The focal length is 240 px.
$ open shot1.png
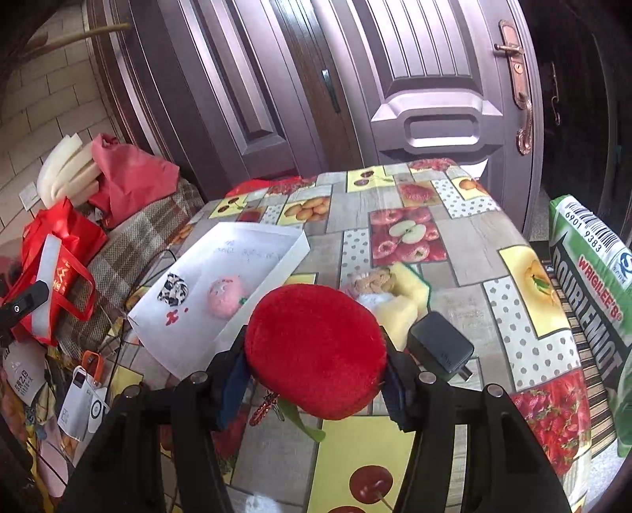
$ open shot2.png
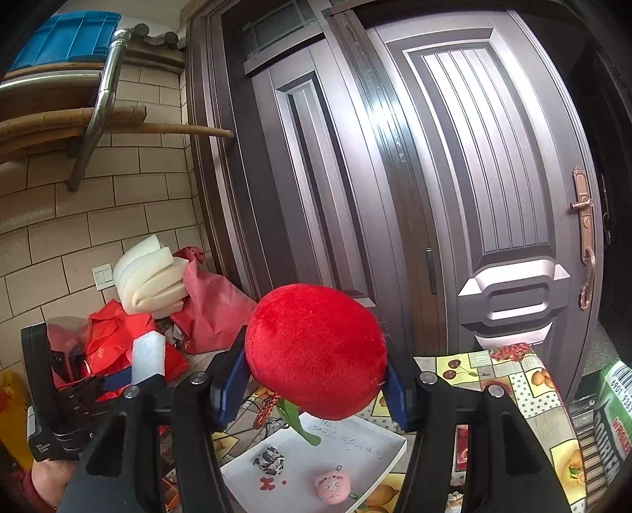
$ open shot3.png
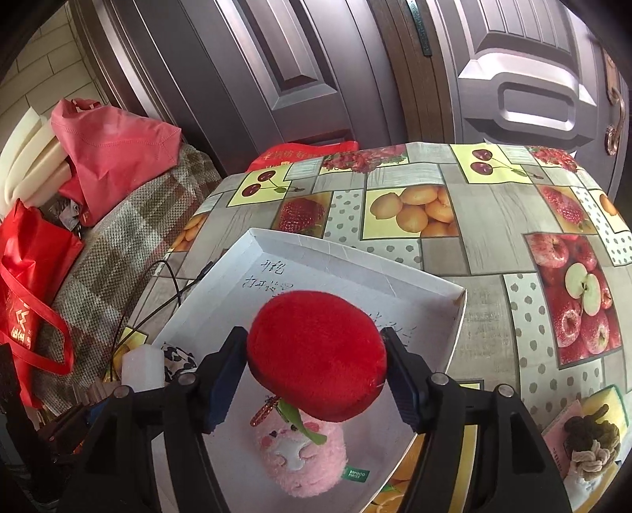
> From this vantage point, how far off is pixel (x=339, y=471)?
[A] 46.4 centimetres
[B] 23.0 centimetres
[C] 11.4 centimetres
[C] 11.4 centimetres
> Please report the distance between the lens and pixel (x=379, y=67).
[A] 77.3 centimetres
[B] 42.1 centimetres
[B] 42.1 centimetres
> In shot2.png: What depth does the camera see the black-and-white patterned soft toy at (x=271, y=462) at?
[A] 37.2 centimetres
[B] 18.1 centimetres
[A] 37.2 centimetres
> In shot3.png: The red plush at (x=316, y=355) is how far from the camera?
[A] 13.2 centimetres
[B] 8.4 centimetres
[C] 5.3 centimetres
[B] 8.4 centimetres
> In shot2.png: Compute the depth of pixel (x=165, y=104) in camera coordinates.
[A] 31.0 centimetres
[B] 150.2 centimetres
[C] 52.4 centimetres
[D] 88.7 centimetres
[D] 88.7 centimetres
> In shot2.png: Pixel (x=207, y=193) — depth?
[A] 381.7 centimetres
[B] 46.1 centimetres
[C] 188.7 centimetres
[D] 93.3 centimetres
[D] 93.3 centimetres
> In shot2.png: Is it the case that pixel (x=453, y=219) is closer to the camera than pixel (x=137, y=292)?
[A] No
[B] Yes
[A] No
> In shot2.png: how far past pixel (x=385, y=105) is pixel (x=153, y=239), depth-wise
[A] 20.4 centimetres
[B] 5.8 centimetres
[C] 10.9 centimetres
[C] 10.9 centimetres
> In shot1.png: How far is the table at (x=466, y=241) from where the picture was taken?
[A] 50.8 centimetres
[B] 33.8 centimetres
[B] 33.8 centimetres
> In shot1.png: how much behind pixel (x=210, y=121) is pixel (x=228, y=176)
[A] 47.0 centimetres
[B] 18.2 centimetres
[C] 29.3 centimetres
[B] 18.2 centimetres
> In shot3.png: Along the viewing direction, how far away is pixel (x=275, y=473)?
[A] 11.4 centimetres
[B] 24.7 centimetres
[A] 11.4 centimetres
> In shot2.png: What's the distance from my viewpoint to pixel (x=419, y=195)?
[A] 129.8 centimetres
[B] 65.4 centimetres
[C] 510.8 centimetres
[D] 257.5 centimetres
[B] 65.4 centimetres
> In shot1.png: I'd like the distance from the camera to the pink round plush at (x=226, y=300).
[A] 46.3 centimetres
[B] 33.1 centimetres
[B] 33.1 centimetres
